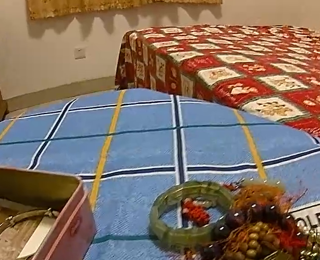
**Which is the more distant of the spot at pixel column 83, row 214 and the spot at pixel column 112, row 44?
1: the spot at pixel column 112, row 44 2: the spot at pixel column 83, row 214**
1

**Which of the spot at pixel column 275, row 98 and the spot at pixel column 25, row 47 is at the greater distance from the camera?
1: the spot at pixel column 25, row 47 2: the spot at pixel column 275, row 98**
1

**Compute the depth of the spot at pixel column 101, row 229 in camera coordinates.
1: 13.8 centimeters 2: 20.4 centimeters**
2

**Can you tell how far the spot at pixel column 163, row 10 is from the camera?
1: 114.6 centimeters 2: 214.2 centimeters 3: 61.3 centimeters 4: 32.8 centimeters**
2

**How far does the camera sit from the spot at pixel column 201, row 139?
1: 60.7 centimeters 2: 121.2 centimeters 3: 242.0 centimeters 4: 30.4 centimeters**
4

